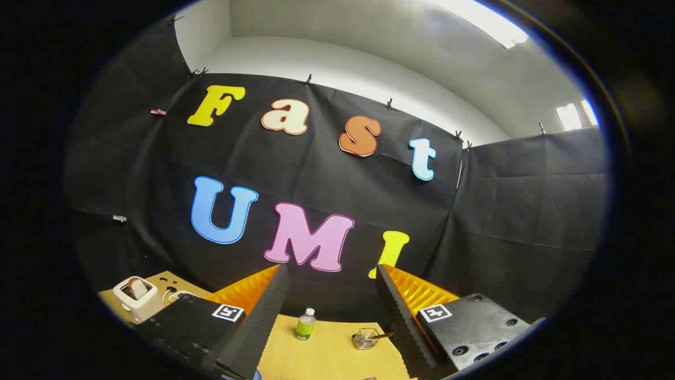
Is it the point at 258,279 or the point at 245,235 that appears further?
the point at 245,235

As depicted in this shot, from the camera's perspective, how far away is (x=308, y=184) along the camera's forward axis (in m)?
0.792

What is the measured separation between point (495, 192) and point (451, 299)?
40.94 inches

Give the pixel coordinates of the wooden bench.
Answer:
(332, 351)

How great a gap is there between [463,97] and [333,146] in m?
1.624

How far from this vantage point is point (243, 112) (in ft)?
2.579

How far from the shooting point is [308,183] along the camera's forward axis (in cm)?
79.2

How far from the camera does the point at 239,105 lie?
0.787 m

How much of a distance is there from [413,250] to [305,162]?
0.712 meters

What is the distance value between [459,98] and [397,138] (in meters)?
1.186

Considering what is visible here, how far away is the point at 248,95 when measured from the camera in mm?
806

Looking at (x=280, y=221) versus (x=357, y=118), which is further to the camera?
(x=357, y=118)

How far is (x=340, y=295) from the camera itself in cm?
73.7

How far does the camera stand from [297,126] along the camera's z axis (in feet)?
2.742

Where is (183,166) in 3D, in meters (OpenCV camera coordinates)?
(-0.747, -0.136, 0.680)

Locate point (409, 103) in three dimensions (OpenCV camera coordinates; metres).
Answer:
(0.499, -0.694, 1.110)

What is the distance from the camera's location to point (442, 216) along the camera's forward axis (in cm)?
91.6

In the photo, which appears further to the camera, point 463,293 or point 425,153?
point 425,153
